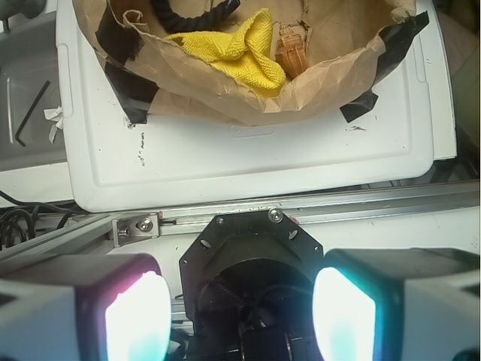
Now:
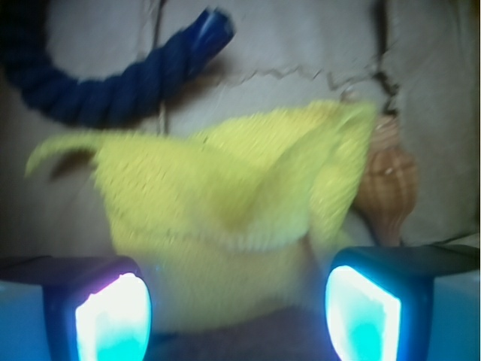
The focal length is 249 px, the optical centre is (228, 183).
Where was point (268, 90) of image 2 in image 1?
hidden
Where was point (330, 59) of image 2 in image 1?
[281, 16]
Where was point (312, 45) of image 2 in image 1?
[274, 11]
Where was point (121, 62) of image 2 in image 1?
[198, 14]
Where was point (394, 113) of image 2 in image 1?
[306, 37]
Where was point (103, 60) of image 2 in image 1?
[191, 13]
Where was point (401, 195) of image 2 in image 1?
[297, 60]
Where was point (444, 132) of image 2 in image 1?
[332, 48]
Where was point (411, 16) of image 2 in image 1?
out of view
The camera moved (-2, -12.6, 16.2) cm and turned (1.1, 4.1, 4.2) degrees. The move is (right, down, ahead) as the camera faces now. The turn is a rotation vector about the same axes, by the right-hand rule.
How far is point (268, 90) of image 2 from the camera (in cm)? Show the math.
In image 1: hidden, so can't triangulate
Estimated depth ≈ 10.7 cm
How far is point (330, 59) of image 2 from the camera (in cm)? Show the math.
In image 1: (281, 16)
Lens distortion: too large to triangulate
Estimated depth ≈ 10.9 cm
